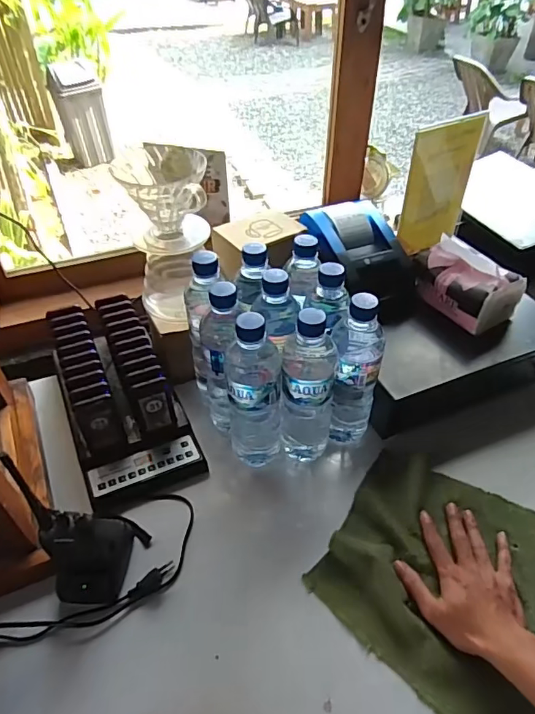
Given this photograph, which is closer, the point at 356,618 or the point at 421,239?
the point at 356,618

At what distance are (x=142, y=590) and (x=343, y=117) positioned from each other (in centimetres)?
80.2

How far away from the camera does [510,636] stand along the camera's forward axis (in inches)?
17.24

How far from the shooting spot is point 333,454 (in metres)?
0.67

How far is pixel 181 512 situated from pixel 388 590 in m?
0.26

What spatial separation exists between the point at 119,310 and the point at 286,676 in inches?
20.66

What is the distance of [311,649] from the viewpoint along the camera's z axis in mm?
488

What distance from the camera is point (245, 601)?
52.2cm

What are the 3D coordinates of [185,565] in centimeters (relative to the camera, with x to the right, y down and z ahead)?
(-9.2, 23.7, 54.5)

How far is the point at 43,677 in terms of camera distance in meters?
0.47

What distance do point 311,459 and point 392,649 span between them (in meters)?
0.25

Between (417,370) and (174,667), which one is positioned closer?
(174,667)

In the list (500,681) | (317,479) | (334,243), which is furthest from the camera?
(334,243)

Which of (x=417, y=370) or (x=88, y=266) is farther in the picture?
(x=88, y=266)

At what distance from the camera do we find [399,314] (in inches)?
29.06

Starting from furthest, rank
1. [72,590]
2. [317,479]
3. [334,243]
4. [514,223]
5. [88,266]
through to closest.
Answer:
[514,223] > [88,266] > [334,243] > [317,479] > [72,590]

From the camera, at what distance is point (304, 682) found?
1.548ft

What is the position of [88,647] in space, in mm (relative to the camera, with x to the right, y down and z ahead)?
(-182, 296, 487)

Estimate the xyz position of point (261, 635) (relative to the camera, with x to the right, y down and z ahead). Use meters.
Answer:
(-0.006, 0.296, 0.501)

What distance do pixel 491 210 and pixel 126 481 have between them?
3.069 feet

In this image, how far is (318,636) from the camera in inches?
19.48

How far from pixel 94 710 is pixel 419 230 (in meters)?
0.79

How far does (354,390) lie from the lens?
1.941 feet
